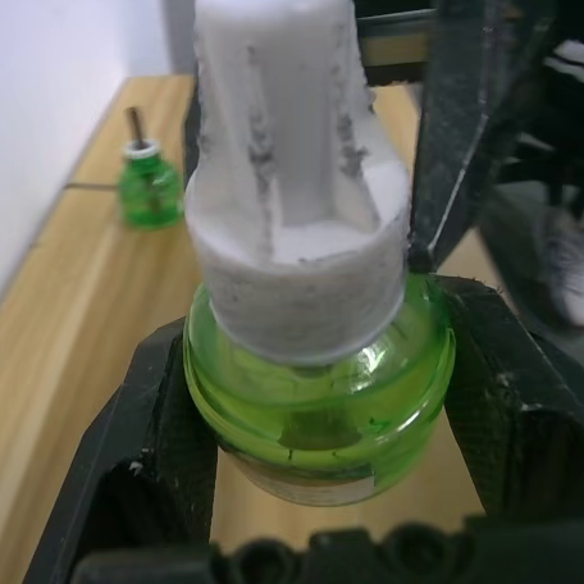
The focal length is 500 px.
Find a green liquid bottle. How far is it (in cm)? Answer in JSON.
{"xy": [324, 434], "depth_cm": 6.7}
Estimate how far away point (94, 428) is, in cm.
6.9
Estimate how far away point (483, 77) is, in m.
0.069
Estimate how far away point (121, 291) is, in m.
0.326
